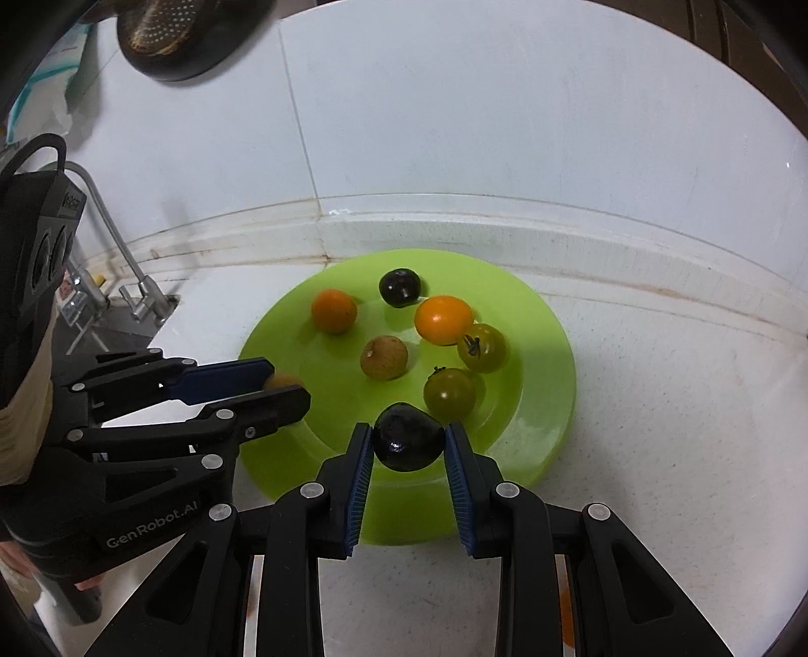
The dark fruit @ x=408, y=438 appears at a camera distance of 10.9cm.
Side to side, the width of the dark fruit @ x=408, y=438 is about 2.7cm.
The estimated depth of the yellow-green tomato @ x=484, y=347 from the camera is 17.1cm.
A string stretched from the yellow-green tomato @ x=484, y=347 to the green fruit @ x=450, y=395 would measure 3.5cm.
